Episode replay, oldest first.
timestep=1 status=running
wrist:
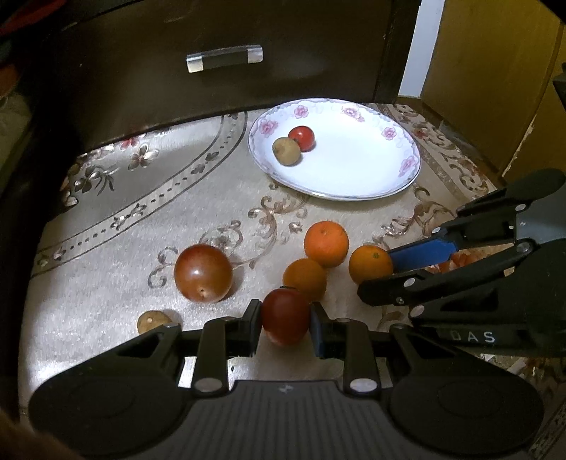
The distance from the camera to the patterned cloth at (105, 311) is 17.4 centimeters.
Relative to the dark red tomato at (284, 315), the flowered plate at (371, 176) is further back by 12.2 centimeters.
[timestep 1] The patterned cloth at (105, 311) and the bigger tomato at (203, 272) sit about 10.1 centimeters from each other.
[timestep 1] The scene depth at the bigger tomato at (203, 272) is 16.5 centimeters.
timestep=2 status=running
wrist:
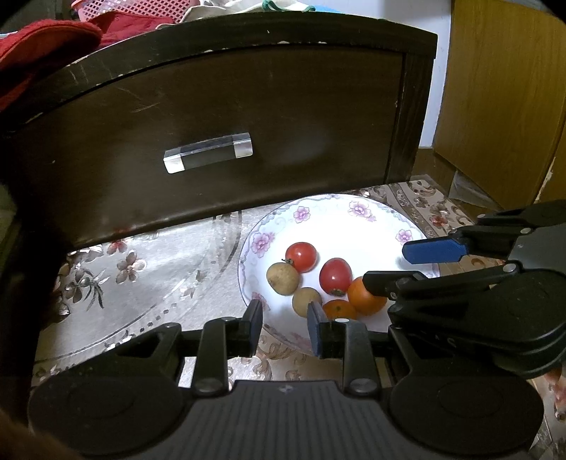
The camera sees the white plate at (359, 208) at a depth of 27.9 centimeters.
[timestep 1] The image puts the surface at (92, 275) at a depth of 19.2 centimeters.
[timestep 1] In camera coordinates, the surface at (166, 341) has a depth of 7.9 centimeters.
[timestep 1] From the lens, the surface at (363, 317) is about 18.4 centimeters away.
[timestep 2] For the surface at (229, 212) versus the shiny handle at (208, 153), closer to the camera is the shiny handle at (208, 153).
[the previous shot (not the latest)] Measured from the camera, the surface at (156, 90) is 26.1 centimeters away.
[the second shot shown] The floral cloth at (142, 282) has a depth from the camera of 25.5 centimeters.
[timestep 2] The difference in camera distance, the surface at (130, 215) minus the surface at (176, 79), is 8.7 centimeters.
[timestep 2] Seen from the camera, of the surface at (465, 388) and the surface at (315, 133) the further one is the surface at (315, 133).
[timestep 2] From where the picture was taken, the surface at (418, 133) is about 29.4 centimeters away.
